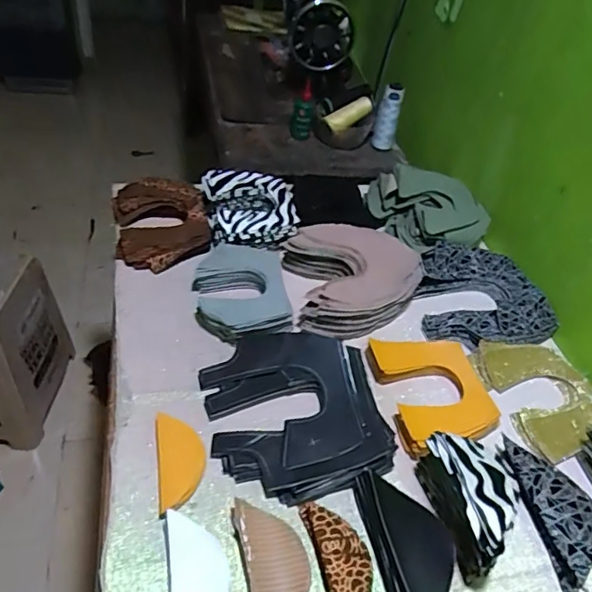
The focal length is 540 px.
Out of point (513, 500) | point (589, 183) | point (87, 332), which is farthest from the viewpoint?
point (87, 332)

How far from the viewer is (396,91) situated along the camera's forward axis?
3.364 feet

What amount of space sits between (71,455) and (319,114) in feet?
3.19

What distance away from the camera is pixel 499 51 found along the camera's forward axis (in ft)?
2.84

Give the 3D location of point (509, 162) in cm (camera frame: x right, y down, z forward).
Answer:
(34.3, -21.5, 86.0)

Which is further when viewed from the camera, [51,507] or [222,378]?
[51,507]

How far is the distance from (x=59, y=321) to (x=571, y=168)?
119.9 centimetres

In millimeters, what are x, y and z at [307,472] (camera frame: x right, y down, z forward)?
(12, 179, 544)

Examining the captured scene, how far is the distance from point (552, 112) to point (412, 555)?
0.61 meters

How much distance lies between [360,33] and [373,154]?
0.43 metres

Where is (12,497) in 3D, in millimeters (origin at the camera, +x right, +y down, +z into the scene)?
(-643, 457, 1214)

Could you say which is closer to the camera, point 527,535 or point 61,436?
point 527,535

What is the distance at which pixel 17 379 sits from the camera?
3.888ft

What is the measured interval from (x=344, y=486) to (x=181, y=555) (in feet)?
0.58

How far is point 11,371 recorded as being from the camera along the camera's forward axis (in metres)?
1.16

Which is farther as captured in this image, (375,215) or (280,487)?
(375,215)

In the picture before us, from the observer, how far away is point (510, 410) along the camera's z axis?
25.87 inches

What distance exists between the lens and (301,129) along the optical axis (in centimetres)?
105.8

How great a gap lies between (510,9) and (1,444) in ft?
4.54

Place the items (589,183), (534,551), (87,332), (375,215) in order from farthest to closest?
(87,332) > (375,215) > (589,183) > (534,551)

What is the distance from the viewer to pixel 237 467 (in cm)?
55.4

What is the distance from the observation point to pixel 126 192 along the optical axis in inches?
32.72

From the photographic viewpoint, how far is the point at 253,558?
1.580ft
